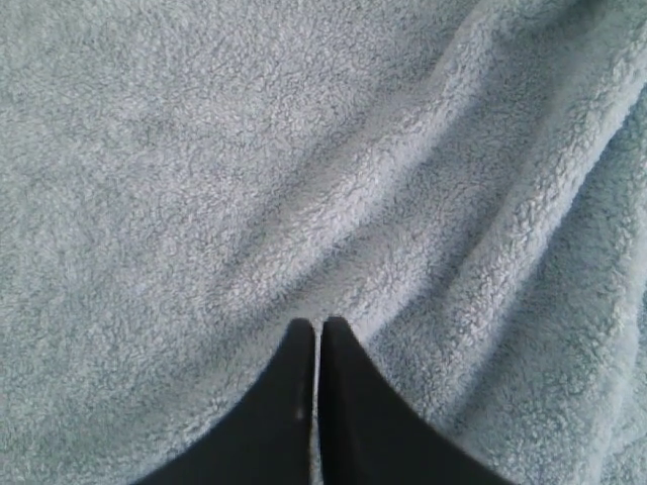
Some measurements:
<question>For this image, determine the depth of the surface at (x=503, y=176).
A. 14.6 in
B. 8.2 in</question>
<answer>B</answer>
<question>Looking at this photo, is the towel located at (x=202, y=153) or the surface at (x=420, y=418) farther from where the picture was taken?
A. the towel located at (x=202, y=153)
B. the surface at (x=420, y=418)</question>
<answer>A</answer>
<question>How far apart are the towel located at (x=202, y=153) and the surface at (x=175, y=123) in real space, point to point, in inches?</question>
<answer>0.7 in.</answer>
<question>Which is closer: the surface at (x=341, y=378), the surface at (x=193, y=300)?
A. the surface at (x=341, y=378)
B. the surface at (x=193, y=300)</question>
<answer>A</answer>
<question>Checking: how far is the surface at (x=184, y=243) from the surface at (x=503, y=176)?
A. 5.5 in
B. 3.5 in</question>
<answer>A</answer>
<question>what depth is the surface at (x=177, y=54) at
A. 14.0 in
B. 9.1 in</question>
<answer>B</answer>
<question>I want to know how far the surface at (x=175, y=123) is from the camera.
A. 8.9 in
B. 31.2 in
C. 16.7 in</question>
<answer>A</answer>
